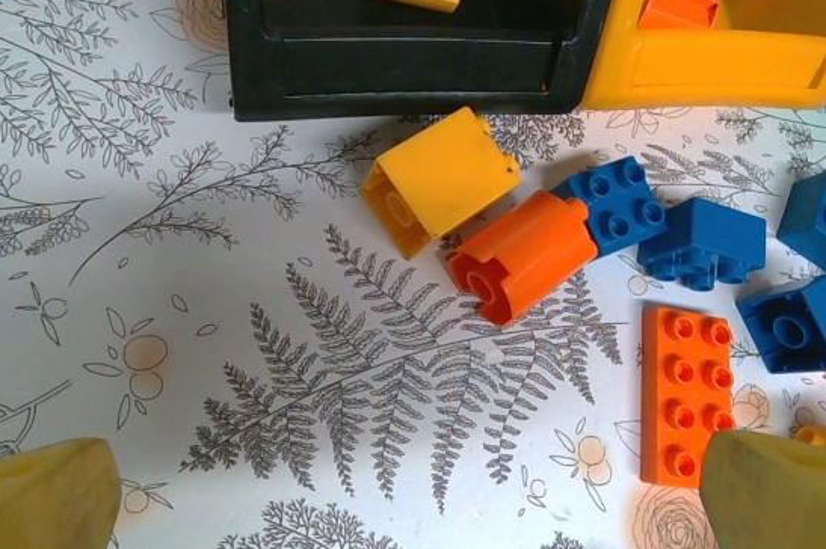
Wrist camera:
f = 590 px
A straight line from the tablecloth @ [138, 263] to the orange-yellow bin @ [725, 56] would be 9 in long.
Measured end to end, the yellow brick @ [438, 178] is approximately 2 in.
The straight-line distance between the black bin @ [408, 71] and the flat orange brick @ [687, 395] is 6 in.
